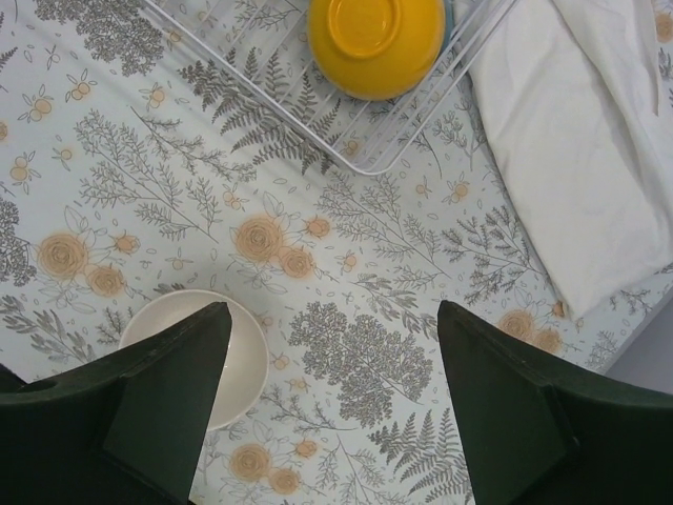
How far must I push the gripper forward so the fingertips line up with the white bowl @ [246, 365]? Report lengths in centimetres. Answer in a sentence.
Along where the gripper points, the separation between its tips and the white bowl @ [246, 365] is 8.1 centimetres.
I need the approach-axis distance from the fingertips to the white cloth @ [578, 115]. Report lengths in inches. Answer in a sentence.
To be level with the white cloth @ [578, 115], the gripper must still advance 11.2 inches.
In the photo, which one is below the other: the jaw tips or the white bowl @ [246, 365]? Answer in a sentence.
The white bowl @ [246, 365] appears below the jaw tips in the photo.
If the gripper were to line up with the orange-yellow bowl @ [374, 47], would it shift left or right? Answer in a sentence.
For alignment with the orange-yellow bowl @ [374, 47], the direction of travel is right.
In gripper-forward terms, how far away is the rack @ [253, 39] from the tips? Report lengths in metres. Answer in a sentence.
Along the tool axis, the rack @ [253, 39] sits beyond the tool tip by 0.304 metres.
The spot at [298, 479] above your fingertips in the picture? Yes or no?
No.
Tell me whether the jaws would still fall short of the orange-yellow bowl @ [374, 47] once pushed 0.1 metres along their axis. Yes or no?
yes
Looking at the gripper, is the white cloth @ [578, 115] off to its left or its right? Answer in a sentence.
Relative to my fingers, the white cloth @ [578, 115] is on my right.
